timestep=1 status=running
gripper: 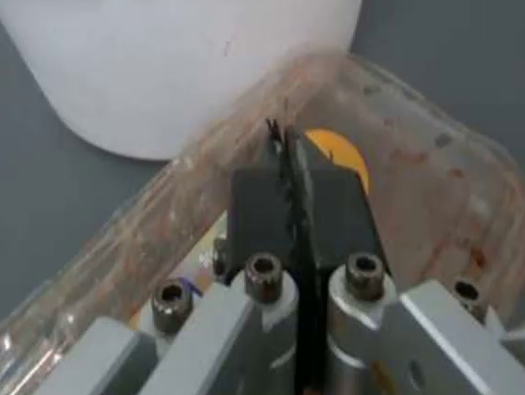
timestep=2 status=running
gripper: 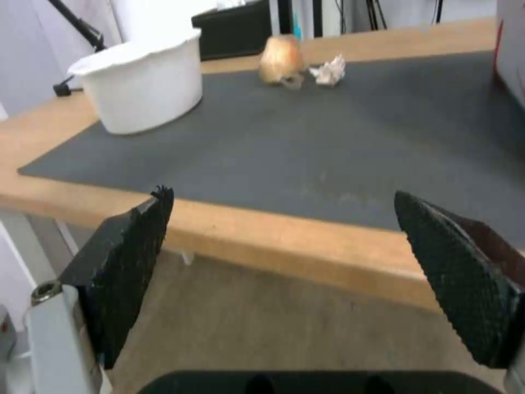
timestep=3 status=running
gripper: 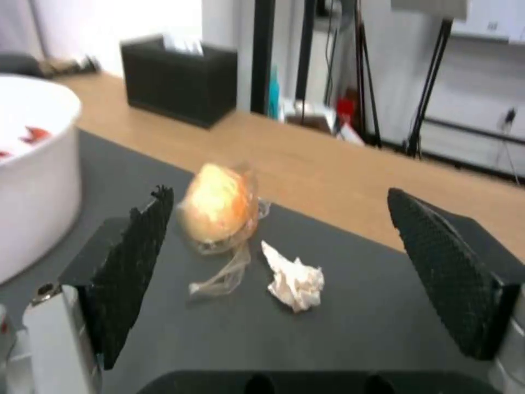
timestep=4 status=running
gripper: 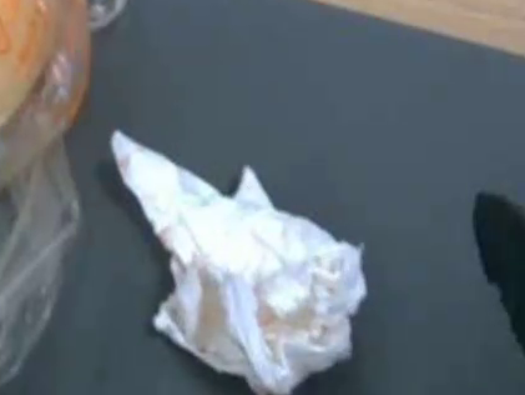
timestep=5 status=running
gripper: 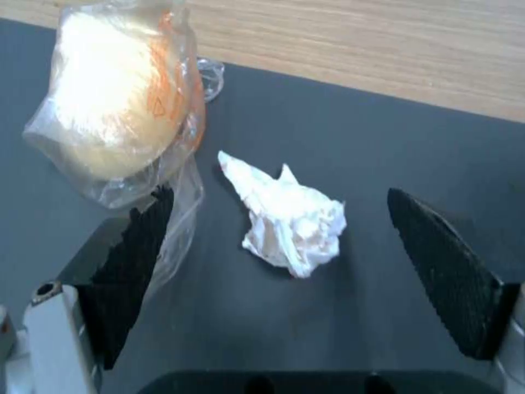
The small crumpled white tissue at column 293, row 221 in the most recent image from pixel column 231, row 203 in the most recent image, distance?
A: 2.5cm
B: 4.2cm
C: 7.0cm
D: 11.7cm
B: 4.2cm

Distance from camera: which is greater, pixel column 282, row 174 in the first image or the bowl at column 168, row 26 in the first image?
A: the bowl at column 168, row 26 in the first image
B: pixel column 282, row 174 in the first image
A: the bowl at column 168, row 26 in the first image

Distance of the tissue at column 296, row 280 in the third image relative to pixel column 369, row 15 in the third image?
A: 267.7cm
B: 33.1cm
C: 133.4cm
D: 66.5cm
A: 267.7cm

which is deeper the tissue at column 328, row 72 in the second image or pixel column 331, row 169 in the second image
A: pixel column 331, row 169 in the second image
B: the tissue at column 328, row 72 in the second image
B: the tissue at column 328, row 72 in the second image

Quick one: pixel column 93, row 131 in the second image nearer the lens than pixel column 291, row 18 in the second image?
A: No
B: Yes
B: Yes

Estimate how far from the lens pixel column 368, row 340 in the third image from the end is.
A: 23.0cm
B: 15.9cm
A: 23.0cm

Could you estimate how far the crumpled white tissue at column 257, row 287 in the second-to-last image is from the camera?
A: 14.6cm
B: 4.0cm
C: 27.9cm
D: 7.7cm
A: 14.6cm

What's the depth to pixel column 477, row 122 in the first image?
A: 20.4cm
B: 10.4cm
A: 20.4cm

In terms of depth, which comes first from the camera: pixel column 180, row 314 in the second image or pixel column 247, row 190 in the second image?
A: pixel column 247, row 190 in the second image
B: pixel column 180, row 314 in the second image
A: pixel column 247, row 190 in the second image

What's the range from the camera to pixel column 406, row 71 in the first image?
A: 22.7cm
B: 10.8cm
A: 22.7cm

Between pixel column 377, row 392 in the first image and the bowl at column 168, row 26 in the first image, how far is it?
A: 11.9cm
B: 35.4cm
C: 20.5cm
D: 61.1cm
A: 11.9cm

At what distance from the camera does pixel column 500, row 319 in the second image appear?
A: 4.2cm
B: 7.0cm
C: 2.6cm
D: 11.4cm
B: 7.0cm

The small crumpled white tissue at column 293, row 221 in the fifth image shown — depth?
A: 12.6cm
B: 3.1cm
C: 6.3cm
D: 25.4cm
A: 12.6cm

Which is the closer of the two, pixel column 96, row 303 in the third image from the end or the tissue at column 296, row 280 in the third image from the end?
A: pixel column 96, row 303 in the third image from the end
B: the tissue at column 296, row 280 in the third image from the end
A: pixel column 96, row 303 in the third image from the end

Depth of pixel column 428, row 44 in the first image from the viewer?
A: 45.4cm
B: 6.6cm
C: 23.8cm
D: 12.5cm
C: 23.8cm

